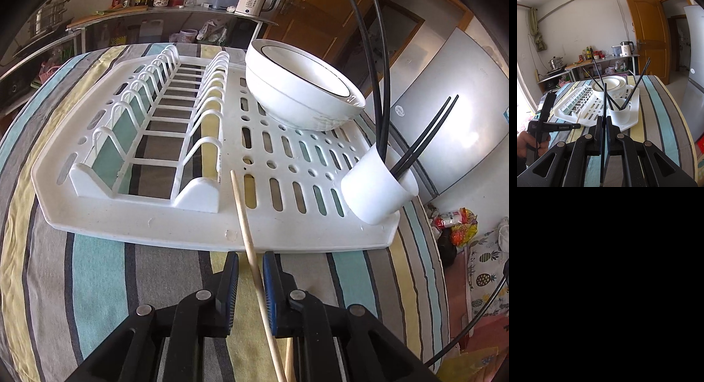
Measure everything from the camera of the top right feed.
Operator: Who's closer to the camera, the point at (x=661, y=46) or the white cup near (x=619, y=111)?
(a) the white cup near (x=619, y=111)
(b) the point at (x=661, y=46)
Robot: (a)
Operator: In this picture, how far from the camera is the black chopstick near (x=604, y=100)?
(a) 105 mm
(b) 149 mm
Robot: (b)
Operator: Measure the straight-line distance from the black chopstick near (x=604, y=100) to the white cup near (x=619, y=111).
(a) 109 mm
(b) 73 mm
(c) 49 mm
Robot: (a)
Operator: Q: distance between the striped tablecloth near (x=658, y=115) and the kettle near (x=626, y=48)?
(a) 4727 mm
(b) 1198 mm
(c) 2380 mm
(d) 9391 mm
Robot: (b)
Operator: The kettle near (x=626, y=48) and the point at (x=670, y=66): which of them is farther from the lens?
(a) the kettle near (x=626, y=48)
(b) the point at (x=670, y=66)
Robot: (b)
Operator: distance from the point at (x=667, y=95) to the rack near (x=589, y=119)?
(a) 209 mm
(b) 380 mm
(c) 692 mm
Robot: (b)
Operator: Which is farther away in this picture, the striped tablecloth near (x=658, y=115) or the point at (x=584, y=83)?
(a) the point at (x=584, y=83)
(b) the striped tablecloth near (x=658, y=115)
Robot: (a)
